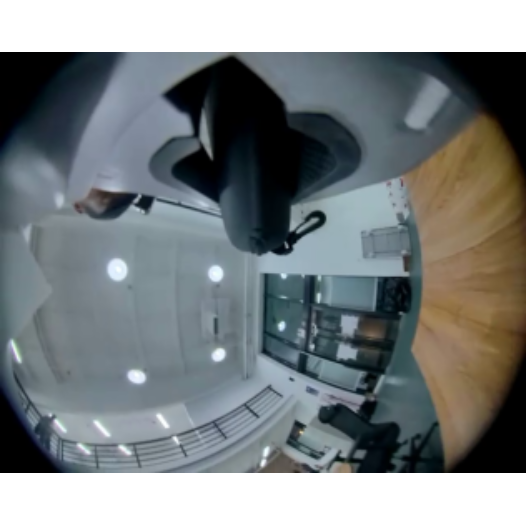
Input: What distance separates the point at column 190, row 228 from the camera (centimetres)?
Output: about 328 cm
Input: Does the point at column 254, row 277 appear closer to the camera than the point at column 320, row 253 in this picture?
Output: no
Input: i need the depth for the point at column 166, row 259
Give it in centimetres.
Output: about 287 cm
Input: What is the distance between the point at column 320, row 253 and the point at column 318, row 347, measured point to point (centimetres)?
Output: about 261 cm
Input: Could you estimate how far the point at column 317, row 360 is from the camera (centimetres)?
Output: about 285 cm
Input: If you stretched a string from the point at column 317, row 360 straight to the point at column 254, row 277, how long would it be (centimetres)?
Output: about 332 cm
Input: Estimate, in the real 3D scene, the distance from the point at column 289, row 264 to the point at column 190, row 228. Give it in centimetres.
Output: about 306 cm
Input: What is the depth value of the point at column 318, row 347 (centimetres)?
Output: about 293 cm
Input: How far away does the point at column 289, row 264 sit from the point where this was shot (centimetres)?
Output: about 350 cm
